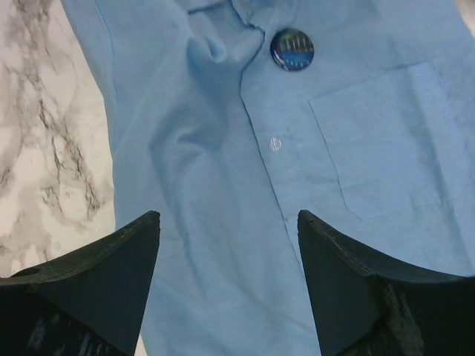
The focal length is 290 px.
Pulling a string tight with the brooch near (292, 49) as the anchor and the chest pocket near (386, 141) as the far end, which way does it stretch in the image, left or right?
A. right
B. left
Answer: A.
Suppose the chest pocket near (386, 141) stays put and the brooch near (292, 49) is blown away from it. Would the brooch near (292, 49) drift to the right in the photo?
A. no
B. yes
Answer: A.
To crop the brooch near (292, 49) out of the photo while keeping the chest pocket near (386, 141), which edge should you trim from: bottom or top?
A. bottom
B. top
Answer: B.
